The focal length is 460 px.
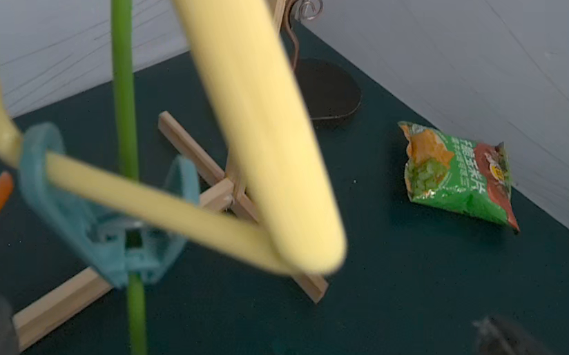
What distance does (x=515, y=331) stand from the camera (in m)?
0.097

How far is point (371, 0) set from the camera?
2.358 feet

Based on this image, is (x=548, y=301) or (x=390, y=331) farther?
(x=548, y=301)

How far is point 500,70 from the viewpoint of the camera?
24.70 inches

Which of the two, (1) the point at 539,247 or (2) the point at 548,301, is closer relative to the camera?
(2) the point at 548,301

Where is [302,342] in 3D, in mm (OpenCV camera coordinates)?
(13, 136, 464)

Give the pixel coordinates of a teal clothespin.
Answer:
(96, 224)

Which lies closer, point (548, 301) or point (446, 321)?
point (446, 321)

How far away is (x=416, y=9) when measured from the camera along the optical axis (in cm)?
67.1

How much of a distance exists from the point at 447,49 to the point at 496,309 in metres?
0.328

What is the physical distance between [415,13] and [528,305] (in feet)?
1.241

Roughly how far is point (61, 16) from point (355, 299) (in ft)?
1.441

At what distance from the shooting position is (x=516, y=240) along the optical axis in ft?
1.932

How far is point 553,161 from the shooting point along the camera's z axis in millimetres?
637

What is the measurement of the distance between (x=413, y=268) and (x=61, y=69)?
1.542 ft

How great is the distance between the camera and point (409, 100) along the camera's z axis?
75.3 centimetres

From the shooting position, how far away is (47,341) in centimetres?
41.5

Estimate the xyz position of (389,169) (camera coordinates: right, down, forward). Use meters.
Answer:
(0.132, -0.015, 0.613)
